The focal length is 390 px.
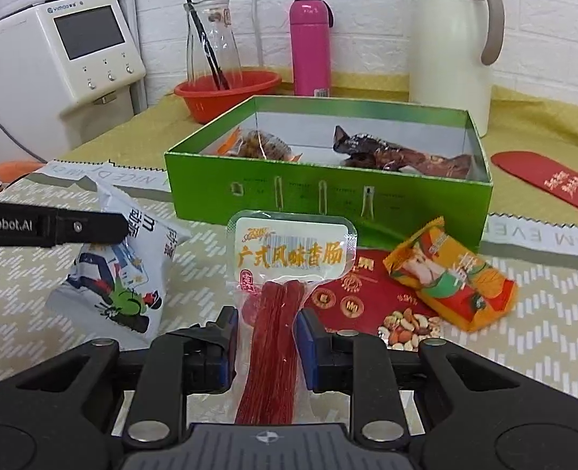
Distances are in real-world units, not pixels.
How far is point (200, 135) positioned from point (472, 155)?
279 millimetres

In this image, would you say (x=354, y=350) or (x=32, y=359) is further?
(x=32, y=359)

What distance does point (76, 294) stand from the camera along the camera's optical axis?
7.76 inches

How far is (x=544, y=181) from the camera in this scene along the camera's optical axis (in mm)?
410

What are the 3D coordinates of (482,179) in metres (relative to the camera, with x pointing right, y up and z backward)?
(0.159, 0.044, -0.299)

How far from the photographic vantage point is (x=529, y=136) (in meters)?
0.55

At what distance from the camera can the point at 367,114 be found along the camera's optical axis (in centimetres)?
47.0

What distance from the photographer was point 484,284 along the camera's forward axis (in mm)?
253

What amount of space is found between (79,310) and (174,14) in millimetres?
736

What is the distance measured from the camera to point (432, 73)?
1.692 feet

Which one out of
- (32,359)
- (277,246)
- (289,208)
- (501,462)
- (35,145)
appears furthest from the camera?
(35,145)

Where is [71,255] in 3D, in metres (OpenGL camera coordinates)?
(-0.205, -0.021, -0.338)

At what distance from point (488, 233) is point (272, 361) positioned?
11.01 inches

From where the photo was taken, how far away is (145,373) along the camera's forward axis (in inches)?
2.86

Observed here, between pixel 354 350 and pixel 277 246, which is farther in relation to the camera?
pixel 277 246

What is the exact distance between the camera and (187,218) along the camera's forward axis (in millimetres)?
377

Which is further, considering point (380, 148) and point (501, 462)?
point (380, 148)

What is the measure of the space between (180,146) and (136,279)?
19.2 centimetres

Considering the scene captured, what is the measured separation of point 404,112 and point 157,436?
18.33 inches

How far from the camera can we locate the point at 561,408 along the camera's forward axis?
0.06 meters

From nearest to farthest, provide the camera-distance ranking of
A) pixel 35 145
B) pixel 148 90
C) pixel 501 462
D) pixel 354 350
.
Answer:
pixel 501 462 → pixel 354 350 → pixel 35 145 → pixel 148 90

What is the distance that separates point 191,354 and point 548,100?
694 mm

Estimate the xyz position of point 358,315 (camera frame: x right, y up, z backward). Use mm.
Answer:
(43, -49, -237)
